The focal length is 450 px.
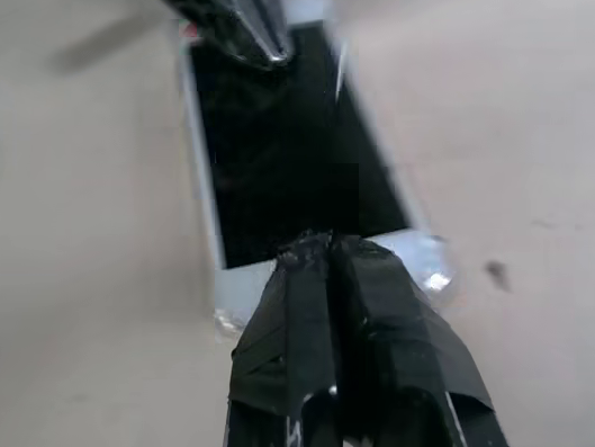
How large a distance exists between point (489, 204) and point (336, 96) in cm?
5.9

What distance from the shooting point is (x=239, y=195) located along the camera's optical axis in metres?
0.130

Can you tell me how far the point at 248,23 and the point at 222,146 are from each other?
38 millimetres

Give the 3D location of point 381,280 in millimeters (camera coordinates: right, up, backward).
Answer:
(13, -9, -72)

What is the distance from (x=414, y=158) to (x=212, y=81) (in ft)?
0.241

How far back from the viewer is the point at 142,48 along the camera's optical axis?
6.87 inches

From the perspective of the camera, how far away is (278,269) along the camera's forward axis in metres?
0.080

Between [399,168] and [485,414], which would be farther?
[399,168]

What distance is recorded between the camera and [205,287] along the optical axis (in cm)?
12.2

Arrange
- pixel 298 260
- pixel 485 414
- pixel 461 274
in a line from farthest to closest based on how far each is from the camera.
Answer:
pixel 461 274
pixel 298 260
pixel 485 414

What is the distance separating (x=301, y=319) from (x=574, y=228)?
10.1cm

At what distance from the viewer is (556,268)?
12.2 cm

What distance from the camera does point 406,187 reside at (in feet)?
0.437

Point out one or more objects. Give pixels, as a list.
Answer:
- clear plastic phone case [430,267]

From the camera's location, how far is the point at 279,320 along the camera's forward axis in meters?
0.066

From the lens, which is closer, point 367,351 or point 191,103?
point 367,351

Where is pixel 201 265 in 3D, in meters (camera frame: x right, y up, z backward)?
(-0.027, -0.012, -0.126)

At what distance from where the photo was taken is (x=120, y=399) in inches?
4.27
